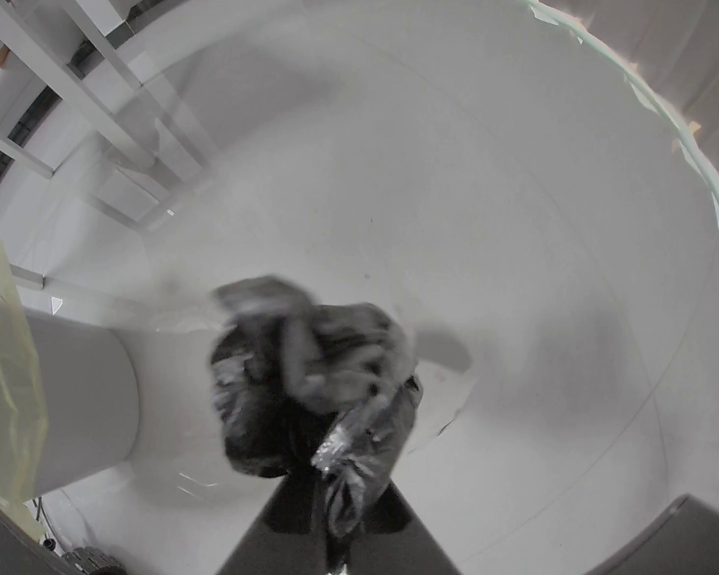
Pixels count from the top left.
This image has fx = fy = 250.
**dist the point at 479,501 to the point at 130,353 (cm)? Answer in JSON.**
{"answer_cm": 40}

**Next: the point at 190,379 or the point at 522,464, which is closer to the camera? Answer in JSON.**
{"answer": "point at 522,464"}

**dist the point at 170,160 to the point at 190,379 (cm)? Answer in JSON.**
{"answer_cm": 31}

